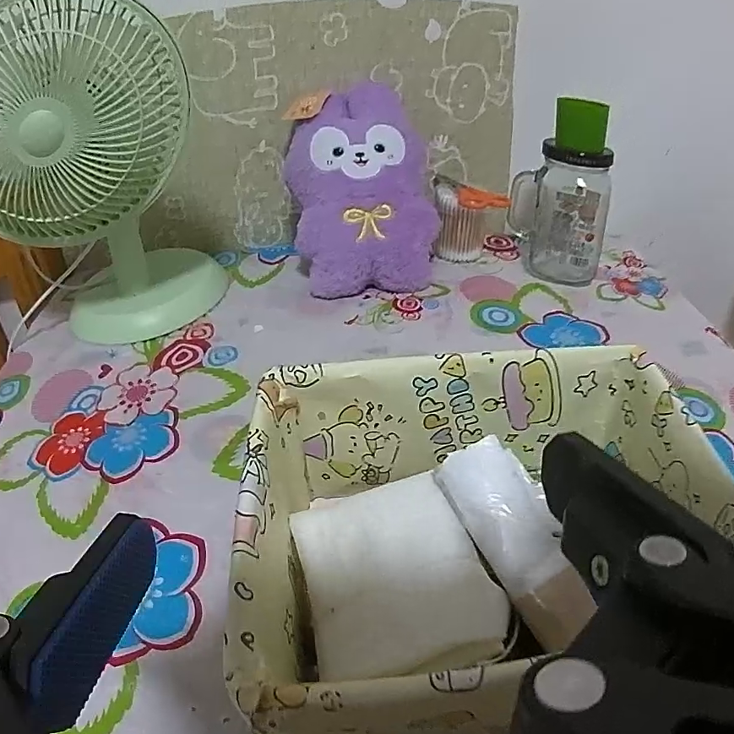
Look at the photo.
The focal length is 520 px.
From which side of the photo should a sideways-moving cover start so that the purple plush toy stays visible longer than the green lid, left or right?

right

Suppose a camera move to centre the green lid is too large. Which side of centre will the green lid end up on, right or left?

left

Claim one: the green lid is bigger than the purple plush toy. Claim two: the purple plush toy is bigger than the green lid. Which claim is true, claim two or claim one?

claim two

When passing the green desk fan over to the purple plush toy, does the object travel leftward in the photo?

no

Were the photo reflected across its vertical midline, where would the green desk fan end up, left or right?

right

